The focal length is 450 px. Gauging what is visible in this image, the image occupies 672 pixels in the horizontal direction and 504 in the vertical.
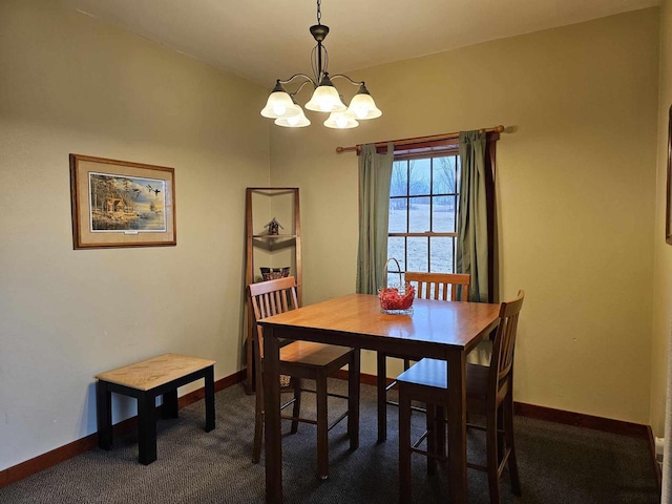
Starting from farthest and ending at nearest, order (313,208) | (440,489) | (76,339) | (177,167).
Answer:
(313,208) > (177,167) > (76,339) > (440,489)

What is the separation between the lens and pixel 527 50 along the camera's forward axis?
9.71ft

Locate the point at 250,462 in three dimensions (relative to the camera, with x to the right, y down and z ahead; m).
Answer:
(-0.48, 1.17, 2.48)

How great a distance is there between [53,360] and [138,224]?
3.12 feet

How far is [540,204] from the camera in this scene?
9.70 feet

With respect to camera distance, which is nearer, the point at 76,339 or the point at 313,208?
the point at 76,339

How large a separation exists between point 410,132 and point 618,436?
2457 millimetres

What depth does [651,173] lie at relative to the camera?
2.64m

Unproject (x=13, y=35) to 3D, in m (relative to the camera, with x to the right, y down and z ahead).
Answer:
(-1.67, -1.12, 2.30)

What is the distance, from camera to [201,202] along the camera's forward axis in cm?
342

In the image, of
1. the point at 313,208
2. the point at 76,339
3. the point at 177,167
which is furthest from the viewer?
the point at 313,208

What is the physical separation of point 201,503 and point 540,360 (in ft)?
7.41

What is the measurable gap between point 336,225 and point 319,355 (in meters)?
1.50

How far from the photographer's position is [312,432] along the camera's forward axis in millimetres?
2836

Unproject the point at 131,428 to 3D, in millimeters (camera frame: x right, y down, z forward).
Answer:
(-1331, 1153, 2902)

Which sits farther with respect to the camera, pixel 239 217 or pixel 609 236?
pixel 239 217

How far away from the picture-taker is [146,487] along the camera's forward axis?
225 centimetres

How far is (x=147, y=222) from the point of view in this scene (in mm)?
3002

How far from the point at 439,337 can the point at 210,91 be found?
8.83ft

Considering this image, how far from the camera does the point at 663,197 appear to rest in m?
2.40

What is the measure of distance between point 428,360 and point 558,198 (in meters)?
1.41

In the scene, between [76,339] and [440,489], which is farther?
[76,339]

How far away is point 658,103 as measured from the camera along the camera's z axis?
102 inches
